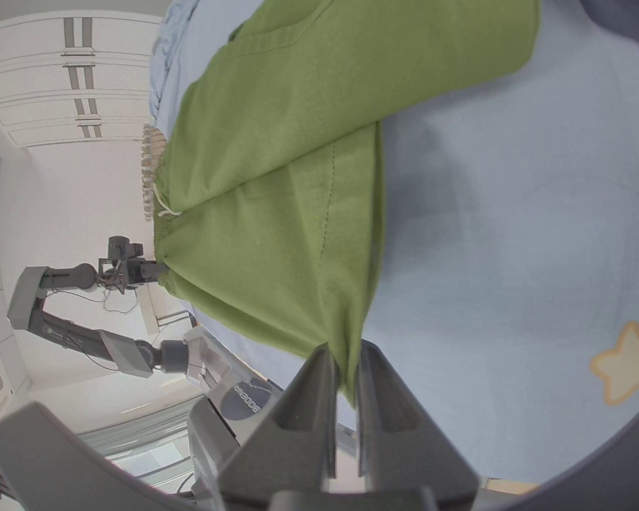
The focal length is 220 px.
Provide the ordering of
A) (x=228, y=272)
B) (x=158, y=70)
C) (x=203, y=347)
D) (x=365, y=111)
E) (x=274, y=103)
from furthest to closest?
(x=158, y=70) → (x=203, y=347) → (x=228, y=272) → (x=274, y=103) → (x=365, y=111)

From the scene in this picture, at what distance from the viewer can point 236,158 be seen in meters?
0.141

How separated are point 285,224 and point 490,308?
113 mm

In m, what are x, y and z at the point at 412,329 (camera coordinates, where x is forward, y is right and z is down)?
(0.106, 0.046, 0.039)

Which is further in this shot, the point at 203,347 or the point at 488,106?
the point at 203,347

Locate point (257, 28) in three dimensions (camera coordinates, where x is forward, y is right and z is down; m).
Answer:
(0.115, -0.052, -0.166)

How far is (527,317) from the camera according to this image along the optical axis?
2.56 inches

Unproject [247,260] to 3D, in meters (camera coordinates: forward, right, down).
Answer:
(0.161, -0.052, 0.004)

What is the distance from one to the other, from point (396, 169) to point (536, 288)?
0.078m

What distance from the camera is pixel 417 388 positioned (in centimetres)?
11.1

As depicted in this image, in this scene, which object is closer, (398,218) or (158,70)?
(398,218)

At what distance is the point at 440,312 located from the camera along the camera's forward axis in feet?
0.305

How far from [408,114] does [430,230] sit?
5.4 centimetres

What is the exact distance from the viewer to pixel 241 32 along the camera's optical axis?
0.128m

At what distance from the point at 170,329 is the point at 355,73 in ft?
12.930

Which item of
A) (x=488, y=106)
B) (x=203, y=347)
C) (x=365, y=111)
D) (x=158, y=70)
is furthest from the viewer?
(x=158, y=70)

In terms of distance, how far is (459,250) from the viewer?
0.082 m

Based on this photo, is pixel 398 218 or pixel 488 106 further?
pixel 398 218

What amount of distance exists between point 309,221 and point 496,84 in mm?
106

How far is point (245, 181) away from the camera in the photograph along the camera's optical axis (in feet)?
0.510

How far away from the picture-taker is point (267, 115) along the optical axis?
4.48 inches

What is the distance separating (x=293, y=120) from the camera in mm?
100

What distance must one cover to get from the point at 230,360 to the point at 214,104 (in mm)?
396
